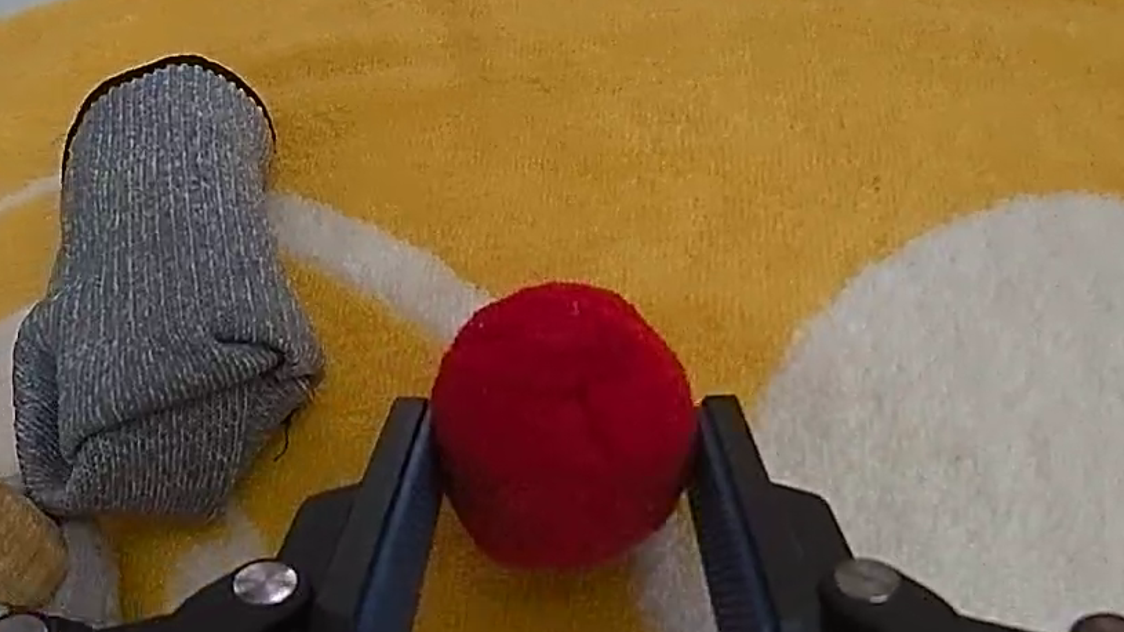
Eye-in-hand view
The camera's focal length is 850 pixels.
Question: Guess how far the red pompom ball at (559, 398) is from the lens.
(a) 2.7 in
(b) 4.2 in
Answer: (b)

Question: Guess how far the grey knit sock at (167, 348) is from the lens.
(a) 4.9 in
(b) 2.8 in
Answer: (a)

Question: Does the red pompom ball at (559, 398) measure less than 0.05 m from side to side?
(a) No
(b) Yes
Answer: (b)

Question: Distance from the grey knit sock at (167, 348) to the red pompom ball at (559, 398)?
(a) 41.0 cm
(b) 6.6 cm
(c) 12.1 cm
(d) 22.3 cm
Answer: (b)

